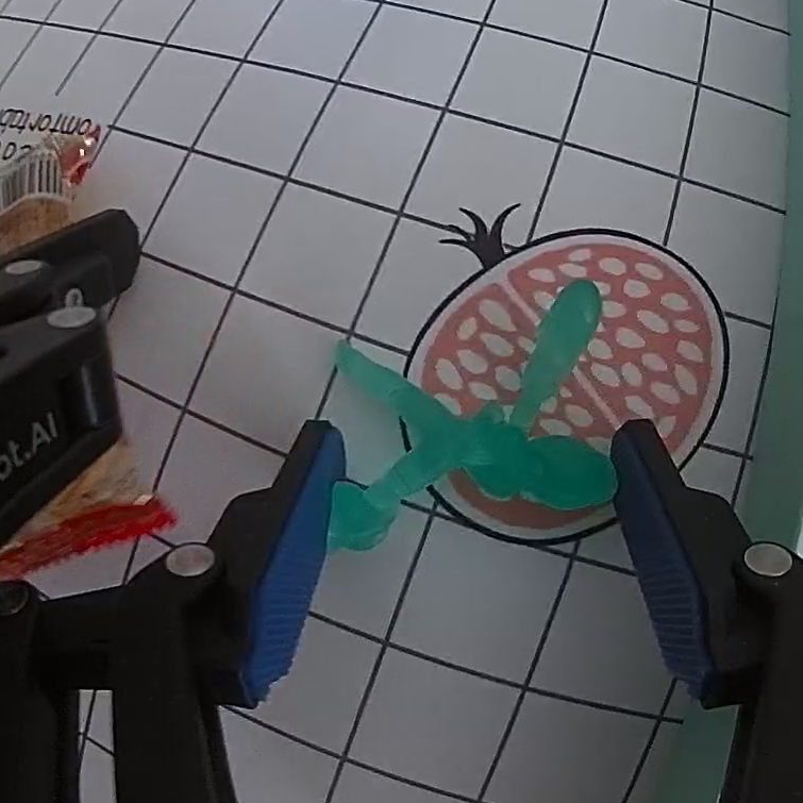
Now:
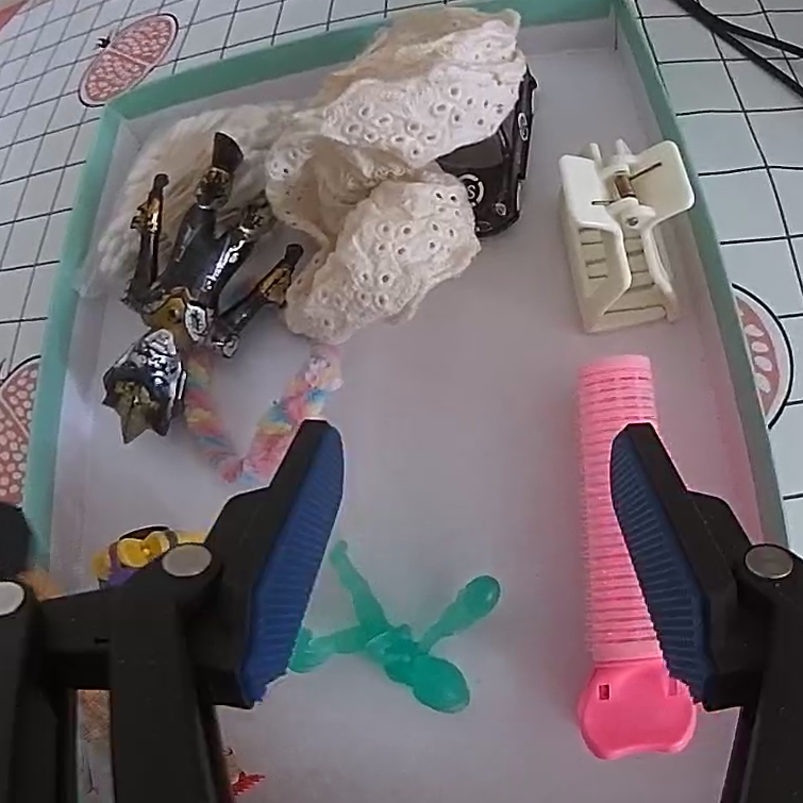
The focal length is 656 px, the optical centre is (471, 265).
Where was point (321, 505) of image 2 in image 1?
on the gripper
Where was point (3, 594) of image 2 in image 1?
on the gripper
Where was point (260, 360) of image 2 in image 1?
out of view
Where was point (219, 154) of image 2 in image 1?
out of view
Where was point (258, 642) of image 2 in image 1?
on the gripper
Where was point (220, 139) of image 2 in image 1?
out of view
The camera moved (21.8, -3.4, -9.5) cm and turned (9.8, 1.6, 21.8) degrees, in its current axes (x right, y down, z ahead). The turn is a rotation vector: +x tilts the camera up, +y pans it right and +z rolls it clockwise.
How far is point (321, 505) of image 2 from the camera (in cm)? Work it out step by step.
Match in image 1: it moves with the camera, so can't triangulate
Depth ≈ 10.4 cm
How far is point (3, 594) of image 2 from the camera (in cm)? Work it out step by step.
Match in image 1: it moves with the camera, so can't triangulate
Depth ≈ 6.3 cm
